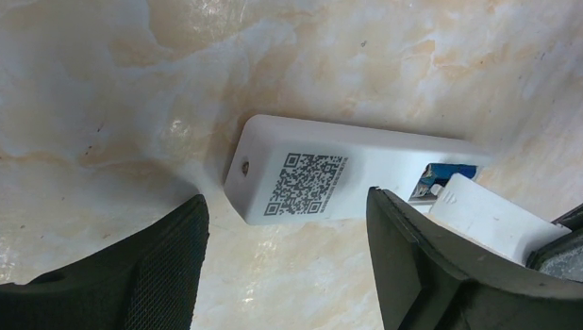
Please compute the straight-line distance between the spot at pixel column 378, row 123 and the spot at pixel column 238, row 179. [centimeters]
=> 7.6
Let me know the depth of the spot at pixel column 238, row 179. [centimeters]
=> 14.1
Estimate, in the real 3D scene, the distance from the spot at pixel column 301, row 181 to the spot at pixel column 98, row 215. [centimeters]
=> 6.8
